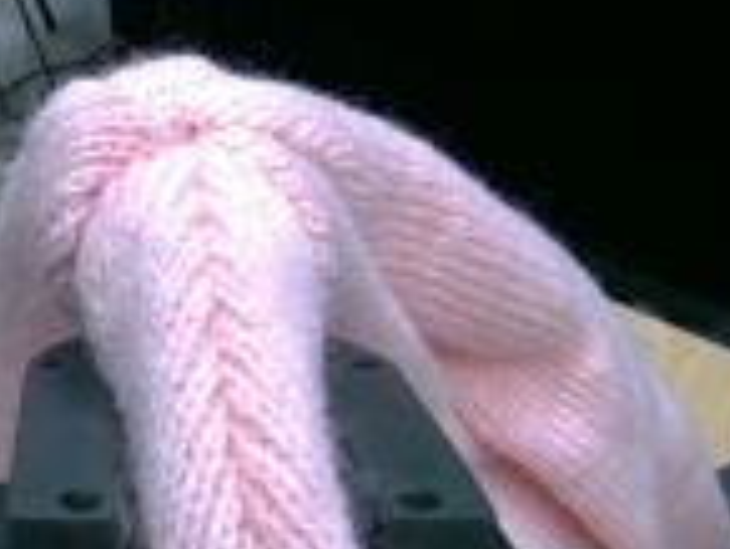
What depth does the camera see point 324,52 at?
148 cm.

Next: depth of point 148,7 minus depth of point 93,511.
145 cm.

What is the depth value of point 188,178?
11 cm.

